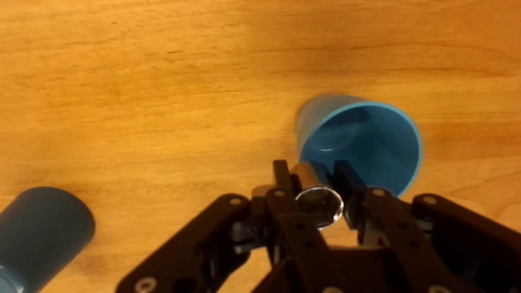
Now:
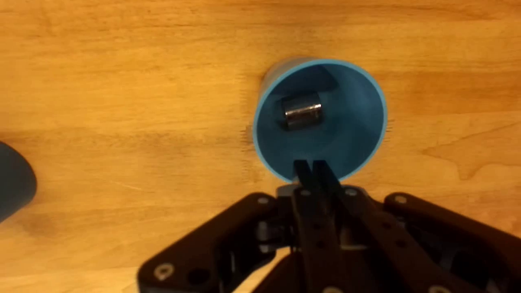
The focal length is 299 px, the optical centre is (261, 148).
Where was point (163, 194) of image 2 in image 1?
hidden
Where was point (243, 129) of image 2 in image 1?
hidden
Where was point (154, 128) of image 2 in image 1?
[202, 178]
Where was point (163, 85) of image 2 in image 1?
[212, 141]
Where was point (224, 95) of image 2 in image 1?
[266, 148]
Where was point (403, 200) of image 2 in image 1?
on the gripper
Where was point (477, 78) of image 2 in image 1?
[498, 127]
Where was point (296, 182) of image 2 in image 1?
on the gripper
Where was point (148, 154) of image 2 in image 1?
[195, 201]
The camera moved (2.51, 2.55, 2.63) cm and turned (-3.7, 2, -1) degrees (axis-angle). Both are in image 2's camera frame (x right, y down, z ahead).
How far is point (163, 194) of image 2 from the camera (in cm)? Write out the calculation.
Same point in image 1: hidden, so can't triangulate
Depth ~ 28.0 cm
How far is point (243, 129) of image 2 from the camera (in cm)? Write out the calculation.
Same point in image 1: hidden, so can't triangulate
Depth ~ 25.7 cm
